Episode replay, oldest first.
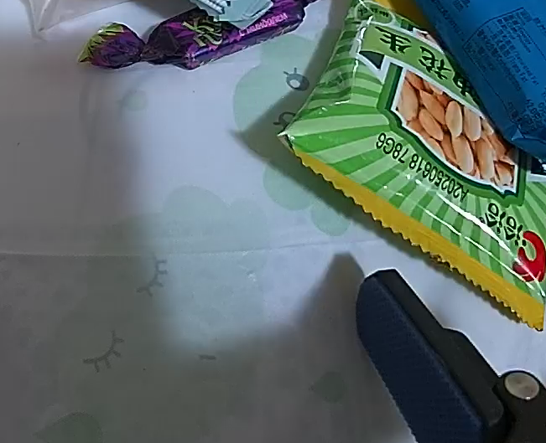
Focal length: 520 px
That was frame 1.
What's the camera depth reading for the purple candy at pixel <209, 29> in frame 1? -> 136 mm
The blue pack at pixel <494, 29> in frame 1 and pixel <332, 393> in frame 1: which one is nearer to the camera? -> pixel <332, 393> in frame 1
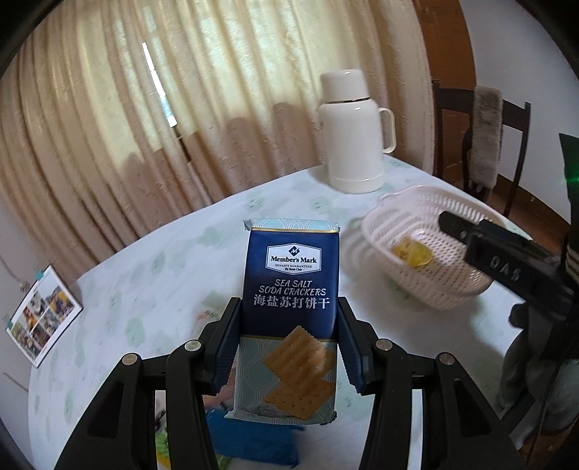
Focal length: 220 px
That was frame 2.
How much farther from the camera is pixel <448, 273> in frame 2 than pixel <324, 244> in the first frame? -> 100 mm
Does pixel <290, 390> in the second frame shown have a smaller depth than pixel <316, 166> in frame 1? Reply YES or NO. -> YES
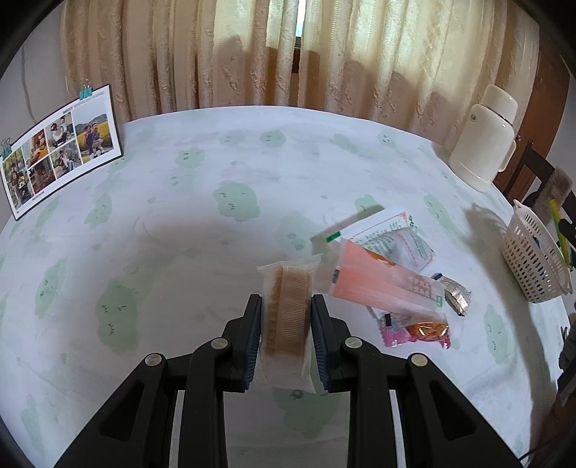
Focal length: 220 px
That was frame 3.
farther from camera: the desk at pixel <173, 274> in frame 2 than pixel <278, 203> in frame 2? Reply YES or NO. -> NO
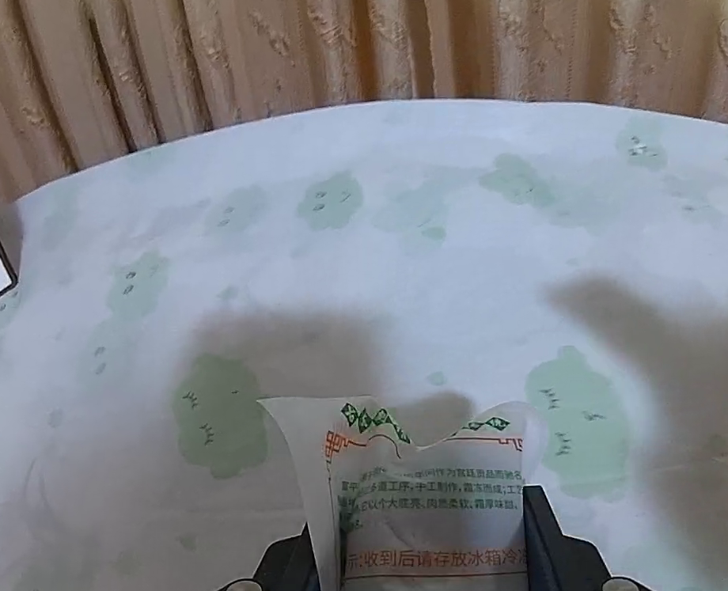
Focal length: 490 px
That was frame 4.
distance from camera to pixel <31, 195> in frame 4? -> 383 mm
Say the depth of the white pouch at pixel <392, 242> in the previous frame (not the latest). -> 180 mm
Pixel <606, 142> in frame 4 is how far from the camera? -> 335 mm
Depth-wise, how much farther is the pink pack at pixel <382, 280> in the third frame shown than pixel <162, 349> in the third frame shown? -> 30 mm
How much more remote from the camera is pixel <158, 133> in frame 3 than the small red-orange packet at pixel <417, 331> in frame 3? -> 189 mm
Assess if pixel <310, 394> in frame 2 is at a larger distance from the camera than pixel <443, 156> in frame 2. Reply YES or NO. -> NO
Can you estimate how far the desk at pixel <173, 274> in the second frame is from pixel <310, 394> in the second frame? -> 355 mm
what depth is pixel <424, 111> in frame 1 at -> 134 mm
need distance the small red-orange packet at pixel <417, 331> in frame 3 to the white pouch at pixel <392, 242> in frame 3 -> 80 mm
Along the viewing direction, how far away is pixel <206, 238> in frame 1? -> 122 mm
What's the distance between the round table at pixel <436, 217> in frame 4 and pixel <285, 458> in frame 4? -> 168 mm
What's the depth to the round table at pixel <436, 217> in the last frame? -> 285 mm
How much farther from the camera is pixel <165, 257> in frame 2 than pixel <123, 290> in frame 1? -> 298 mm
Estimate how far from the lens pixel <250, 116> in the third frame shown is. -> 348 mm
